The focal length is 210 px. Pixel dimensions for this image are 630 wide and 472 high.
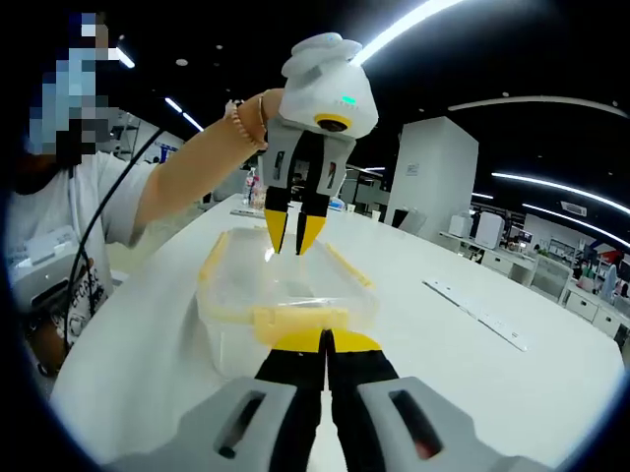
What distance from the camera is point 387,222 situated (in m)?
3.659

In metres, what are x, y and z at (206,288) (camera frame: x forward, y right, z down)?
(0.125, -0.084, 0.034)

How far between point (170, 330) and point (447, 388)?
0.922 feet

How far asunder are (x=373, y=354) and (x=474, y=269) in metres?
0.839

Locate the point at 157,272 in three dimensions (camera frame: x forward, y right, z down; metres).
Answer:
(0.229, -0.253, 0.049)

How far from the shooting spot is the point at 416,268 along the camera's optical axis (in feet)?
1.792

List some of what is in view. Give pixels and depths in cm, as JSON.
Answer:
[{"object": "white pillar", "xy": [432, 178], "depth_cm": 272.9}]

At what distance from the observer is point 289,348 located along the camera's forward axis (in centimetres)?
8.5

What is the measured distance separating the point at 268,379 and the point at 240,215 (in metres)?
0.784

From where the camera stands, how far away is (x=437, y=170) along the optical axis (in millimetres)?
2642

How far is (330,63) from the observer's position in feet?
0.337

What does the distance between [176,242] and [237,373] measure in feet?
1.143

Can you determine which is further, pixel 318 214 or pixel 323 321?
pixel 318 214

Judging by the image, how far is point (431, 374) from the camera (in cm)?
16.5

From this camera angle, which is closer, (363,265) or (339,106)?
(339,106)

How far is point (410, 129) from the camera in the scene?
3.179 meters

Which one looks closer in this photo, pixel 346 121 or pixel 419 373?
pixel 346 121

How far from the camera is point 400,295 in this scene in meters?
0.356
